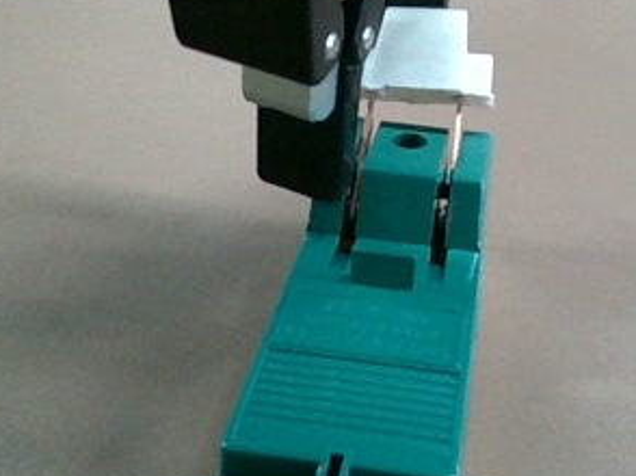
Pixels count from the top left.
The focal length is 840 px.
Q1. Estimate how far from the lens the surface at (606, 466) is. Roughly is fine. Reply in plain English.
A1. Approximately 180 millimeters.

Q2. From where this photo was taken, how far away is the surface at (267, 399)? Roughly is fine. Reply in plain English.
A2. Its depth is about 158 millimeters.

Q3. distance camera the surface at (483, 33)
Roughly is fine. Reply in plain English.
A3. 409 millimeters, roughly.

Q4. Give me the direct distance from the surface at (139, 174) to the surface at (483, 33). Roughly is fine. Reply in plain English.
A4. It comes to 201 millimeters.

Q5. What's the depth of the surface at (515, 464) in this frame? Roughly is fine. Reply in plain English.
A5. Looks like 181 millimeters.

